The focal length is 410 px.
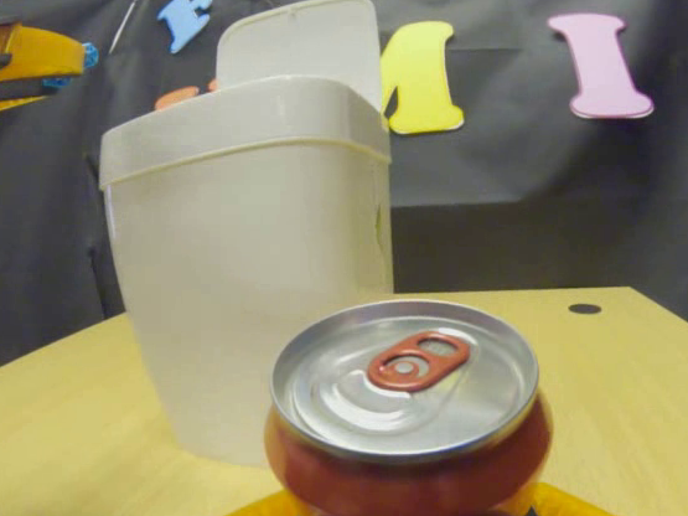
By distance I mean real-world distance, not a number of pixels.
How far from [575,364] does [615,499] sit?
0.22 metres

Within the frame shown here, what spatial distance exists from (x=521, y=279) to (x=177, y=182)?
25.72 inches

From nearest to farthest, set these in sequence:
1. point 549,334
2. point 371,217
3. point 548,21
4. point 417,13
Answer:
point 371,217, point 549,334, point 548,21, point 417,13

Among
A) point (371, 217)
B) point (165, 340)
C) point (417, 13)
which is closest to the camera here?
point (165, 340)

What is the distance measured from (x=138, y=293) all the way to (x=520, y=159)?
2.180 feet

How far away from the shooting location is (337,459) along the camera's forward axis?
0.07m

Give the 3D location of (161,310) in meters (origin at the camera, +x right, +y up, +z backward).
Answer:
(-0.127, -0.036, -0.249)

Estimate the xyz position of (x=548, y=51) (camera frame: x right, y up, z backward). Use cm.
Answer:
(36.7, 48.5, -60.5)

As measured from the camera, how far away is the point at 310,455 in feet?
0.24

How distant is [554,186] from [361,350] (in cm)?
69.0

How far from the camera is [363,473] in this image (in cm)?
6.6

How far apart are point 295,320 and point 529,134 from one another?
63.4 cm

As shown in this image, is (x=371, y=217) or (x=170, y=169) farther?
(x=371, y=217)

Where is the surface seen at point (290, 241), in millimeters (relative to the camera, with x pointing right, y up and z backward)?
(-31, 11, -224)

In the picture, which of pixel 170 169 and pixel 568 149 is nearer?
pixel 170 169

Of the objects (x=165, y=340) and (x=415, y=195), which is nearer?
(x=165, y=340)

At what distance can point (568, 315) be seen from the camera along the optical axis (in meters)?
0.51

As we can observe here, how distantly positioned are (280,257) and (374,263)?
9.6cm

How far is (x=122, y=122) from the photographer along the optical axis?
1026mm

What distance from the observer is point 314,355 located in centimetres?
9.4

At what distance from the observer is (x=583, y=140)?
1.979ft

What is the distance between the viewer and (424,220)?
754 mm

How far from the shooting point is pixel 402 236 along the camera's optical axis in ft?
2.54
